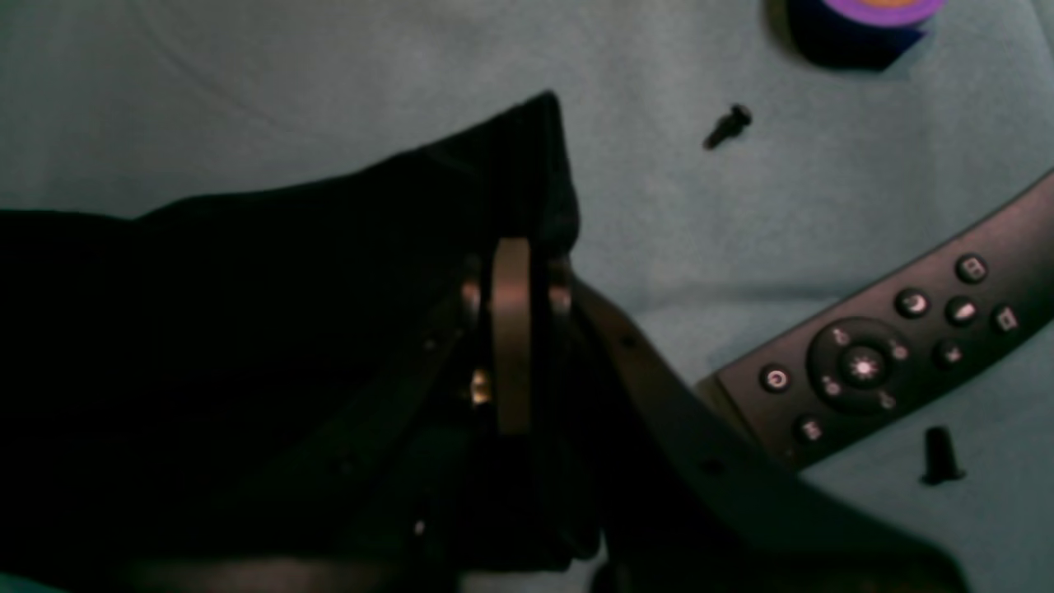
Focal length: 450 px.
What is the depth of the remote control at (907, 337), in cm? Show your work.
True size ≈ 4.1 cm
Opposite edges: (875, 282), (942, 395)
Apparent size = √((942 − 875)² + (395 − 282)²) = 131 px
Distance = focal length × true size ÷ apparent size = 450 × 4.1 ÷ 131 = 14.1 cm
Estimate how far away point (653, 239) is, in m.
0.17
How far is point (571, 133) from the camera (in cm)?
17.2
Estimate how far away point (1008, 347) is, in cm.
14.3
